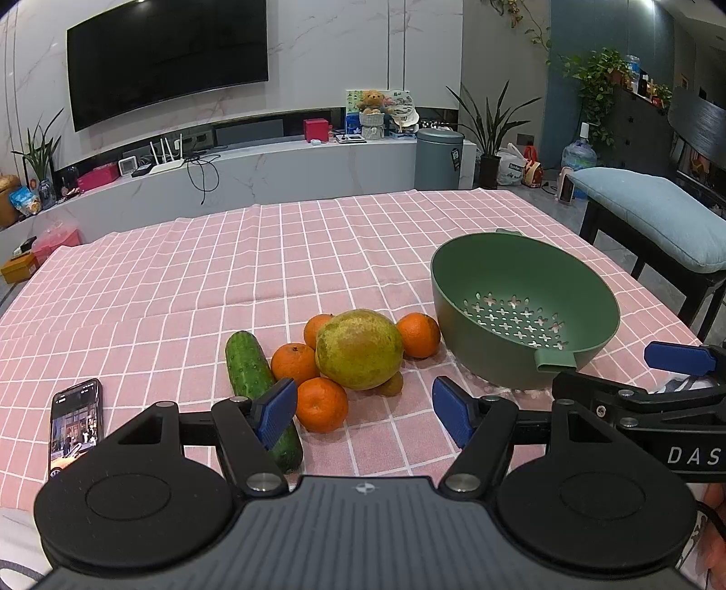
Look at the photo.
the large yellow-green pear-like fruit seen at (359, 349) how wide 6.3 centimeters
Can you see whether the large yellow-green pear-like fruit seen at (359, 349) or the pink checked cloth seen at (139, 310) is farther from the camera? The pink checked cloth
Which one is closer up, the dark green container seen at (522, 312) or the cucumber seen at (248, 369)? The cucumber
